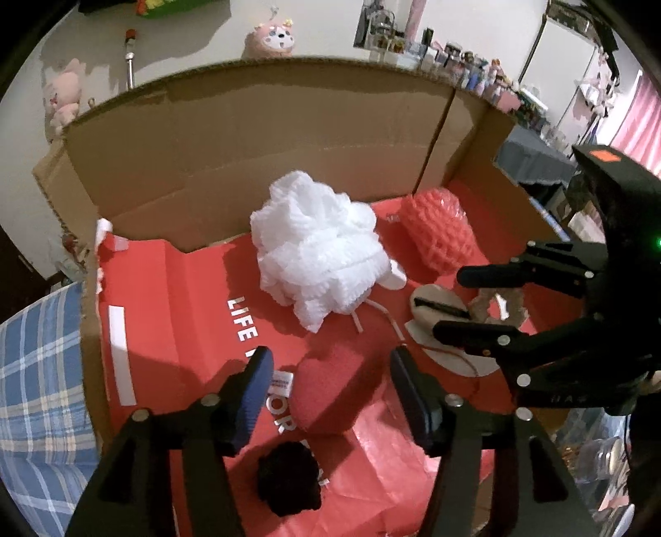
Report the depth value at the red sheet at pixel (x=165, y=314). Roughly is fine.
Answer:
About 132 millimeters from the camera.
How much extra distance from the camera does the spot at pixel (x=495, y=141) have compared with the spot at pixel (x=155, y=248)? Roughly is fine.
Answer:
Approximately 46 millimeters.
Estimate depth: the spot at pixel (x=312, y=319). Roughly is fine.
Answer:
Maybe 143 millimeters.
Report the depth value at the spot at pixel (x=225, y=188). Roughly is fine.
Answer:
Depth: 154 millimeters.
Order the spot at pixel (x=152, y=285) and the spot at pixel (x=265, y=361) by distance to the camera: which is closest?
Answer:
The spot at pixel (x=265, y=361) sits closer.
